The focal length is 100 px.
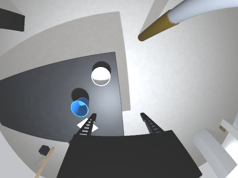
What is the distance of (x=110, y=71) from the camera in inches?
18.32

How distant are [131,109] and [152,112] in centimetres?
31.6

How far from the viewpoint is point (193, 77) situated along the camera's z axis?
1.20 m

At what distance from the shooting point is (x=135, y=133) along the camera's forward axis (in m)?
1.43

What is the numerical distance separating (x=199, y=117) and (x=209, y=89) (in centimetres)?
55.6

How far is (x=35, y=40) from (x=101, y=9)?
1.01 metres

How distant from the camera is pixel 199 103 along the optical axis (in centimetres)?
135.2

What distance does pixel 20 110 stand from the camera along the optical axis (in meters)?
0.52

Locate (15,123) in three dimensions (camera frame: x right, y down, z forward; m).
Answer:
(-1.021, 0.381, 0.574)

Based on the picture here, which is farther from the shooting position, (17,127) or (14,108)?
(17,127)

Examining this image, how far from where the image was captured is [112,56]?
1.456ft

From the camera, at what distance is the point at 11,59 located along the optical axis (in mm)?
946

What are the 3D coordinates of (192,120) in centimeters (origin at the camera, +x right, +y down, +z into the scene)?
(137.9, 61.1, 145.8)

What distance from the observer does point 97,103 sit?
20.28 inches

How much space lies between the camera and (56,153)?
1.63 meters

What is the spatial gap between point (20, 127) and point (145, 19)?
5.909ft

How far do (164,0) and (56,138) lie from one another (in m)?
1.90

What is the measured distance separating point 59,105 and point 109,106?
295mm

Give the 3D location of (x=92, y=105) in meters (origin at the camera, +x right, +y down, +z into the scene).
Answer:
(-0.144, 0.091, 0.518)
